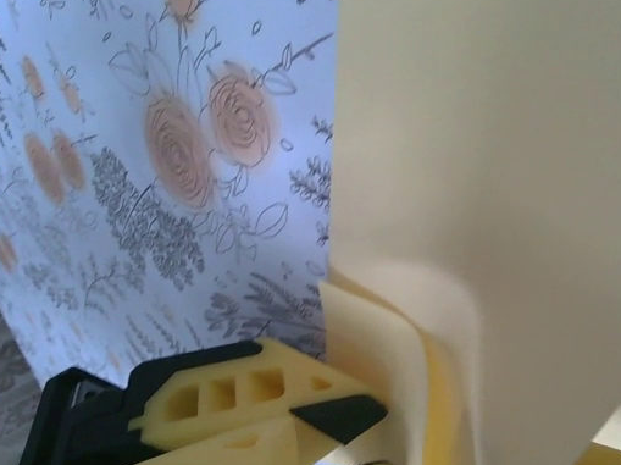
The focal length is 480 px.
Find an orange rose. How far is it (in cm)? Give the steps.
Position in the image: (179, 151)
Opposite edges: (160, 98), (197, 207)
Span in the image = sqrt((197 - 160)**2 + (207 - 98)**2) = 115 px
Physical span ~ 3.9 cm
Depth = focal length * physical span / span in the image = 480 * 3.9 / 115 = 16.3 cm
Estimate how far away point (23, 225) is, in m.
0.332
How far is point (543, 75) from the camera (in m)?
0.078
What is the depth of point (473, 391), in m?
0.101
